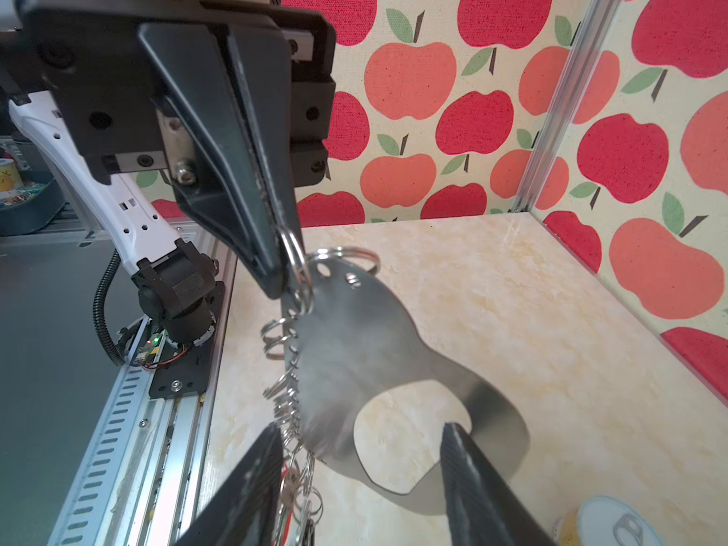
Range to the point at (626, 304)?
Its depth is about 62.2 cm.
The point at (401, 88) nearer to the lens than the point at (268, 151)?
no
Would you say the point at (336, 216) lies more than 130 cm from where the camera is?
no
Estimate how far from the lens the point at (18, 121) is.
That's 30.8 cm.
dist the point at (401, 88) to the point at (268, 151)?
62.5 cm or so.
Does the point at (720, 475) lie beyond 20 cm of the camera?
yes
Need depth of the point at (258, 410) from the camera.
41.5 cm or so.
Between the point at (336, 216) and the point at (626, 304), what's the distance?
roughly 62.9 cm
